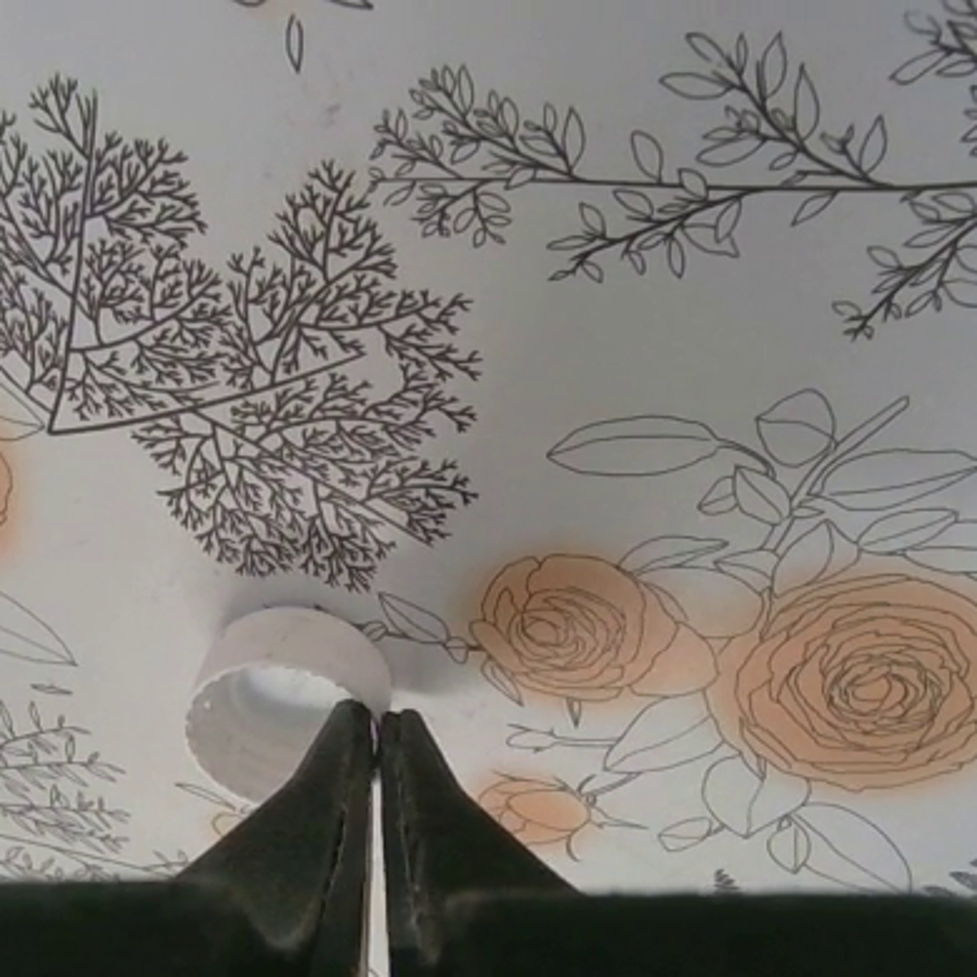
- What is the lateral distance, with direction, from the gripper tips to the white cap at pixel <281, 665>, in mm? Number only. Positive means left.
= +14
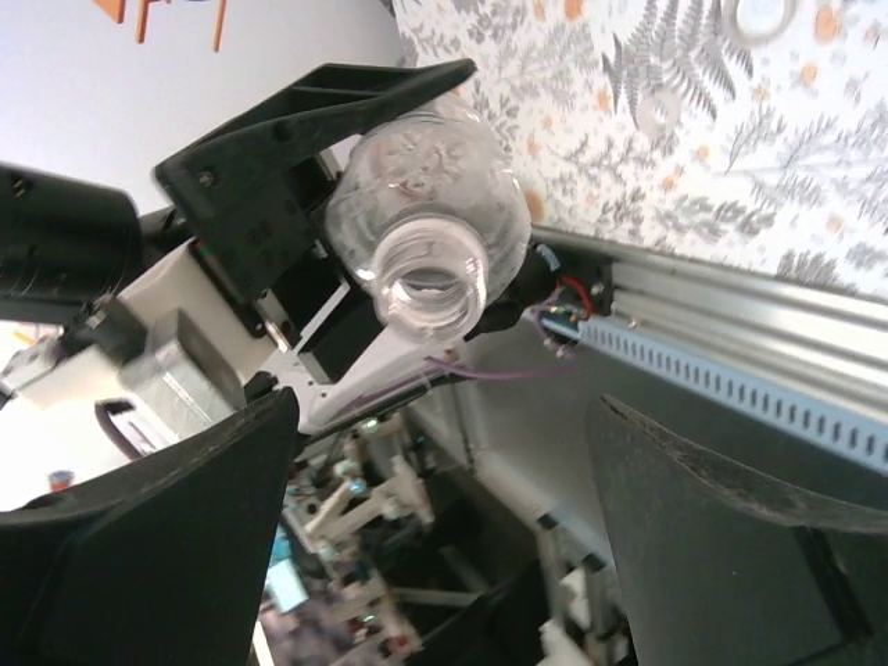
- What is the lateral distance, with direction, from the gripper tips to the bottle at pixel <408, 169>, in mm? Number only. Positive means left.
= +11
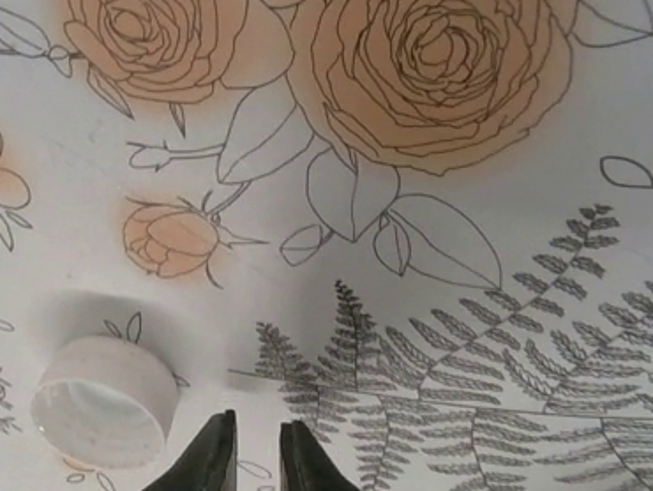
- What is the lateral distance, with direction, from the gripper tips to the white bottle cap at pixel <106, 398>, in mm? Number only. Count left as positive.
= +35
